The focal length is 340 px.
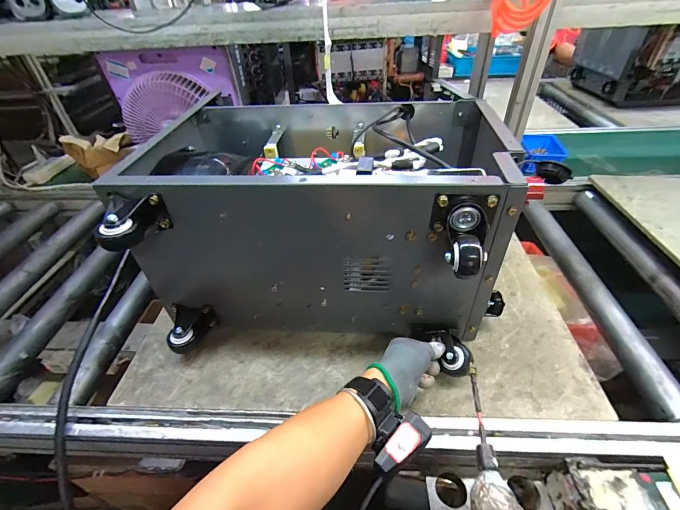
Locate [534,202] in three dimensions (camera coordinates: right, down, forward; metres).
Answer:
(0.472, -0.126, 0.817)

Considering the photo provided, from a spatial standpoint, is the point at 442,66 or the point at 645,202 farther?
the point at 442,66

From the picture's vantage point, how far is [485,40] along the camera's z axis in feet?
3.284

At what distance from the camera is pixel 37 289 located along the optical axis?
1.106 metres

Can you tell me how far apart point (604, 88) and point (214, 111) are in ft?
4.828

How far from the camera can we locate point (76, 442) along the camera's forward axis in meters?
0.473

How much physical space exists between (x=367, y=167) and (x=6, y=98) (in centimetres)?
182.4

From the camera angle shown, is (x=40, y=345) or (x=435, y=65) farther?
(x=435, y=65)

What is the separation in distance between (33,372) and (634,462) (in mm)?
1342

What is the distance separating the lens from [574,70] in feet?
4.833

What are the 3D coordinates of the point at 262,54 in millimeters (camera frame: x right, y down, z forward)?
(-299, -770, 1298)

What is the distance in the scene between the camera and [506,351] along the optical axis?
1.707 feet

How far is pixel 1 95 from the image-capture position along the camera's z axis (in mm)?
1384

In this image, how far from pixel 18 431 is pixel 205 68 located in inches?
31.12

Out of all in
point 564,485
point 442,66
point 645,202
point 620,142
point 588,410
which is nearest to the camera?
point 564,485

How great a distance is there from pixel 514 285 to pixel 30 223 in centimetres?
127.7

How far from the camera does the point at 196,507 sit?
230mm

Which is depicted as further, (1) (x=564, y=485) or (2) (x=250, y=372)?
(2) (x=250, y=372)

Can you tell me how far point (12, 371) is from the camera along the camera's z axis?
0.596 m

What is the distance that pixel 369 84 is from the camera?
138.9 cm

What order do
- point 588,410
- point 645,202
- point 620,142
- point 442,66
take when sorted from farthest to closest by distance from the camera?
point 442,66
point 620,142
point 645,202
point 588,410

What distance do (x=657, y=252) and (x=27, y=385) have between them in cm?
159.8

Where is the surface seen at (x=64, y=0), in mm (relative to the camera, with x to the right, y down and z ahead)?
(-615, -567, 755)
